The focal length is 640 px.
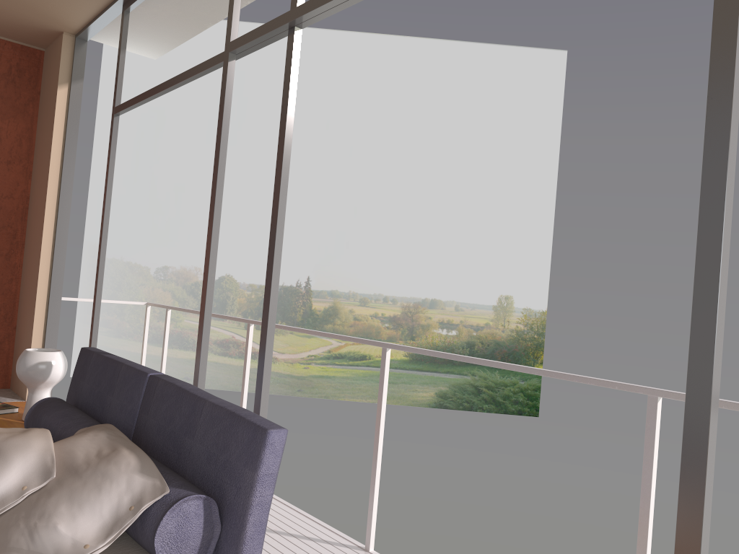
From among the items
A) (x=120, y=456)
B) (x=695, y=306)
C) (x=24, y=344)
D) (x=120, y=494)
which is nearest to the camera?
(x=695, y=306)

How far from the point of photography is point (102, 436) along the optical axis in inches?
79.4

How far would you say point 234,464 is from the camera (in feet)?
5.70

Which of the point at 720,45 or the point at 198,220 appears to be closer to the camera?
the point at 720,45

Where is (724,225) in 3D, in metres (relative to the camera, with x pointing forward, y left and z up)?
(1.24, -0.69, 0.10)

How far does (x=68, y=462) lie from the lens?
1865 mm

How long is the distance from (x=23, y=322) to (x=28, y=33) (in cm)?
232

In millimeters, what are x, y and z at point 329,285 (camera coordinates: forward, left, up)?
(21893, 1370, -284)

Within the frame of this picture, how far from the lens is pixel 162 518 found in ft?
5.27

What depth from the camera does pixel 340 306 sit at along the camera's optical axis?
2188 cm

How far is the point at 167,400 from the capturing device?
2.14 m

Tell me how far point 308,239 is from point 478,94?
7725 millimetres

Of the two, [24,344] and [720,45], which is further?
[24,344]

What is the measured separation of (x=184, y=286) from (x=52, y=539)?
21.0 meters

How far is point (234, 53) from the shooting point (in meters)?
2.97

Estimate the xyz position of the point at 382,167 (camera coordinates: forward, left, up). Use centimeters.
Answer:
(2202, -46, 376)

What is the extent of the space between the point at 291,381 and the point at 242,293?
3.47 m

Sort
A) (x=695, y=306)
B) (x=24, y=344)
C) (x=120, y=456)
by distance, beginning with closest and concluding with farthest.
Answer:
1. (x=695, y=306)
2. (x=120, y=456)
3. (x=24, y=344)

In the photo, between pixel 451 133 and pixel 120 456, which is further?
pixel 451 133

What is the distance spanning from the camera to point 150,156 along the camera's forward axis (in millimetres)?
21975

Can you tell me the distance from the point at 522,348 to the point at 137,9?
19.2 metres

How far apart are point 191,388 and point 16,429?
0.62 meters

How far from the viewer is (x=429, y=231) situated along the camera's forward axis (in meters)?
22.0
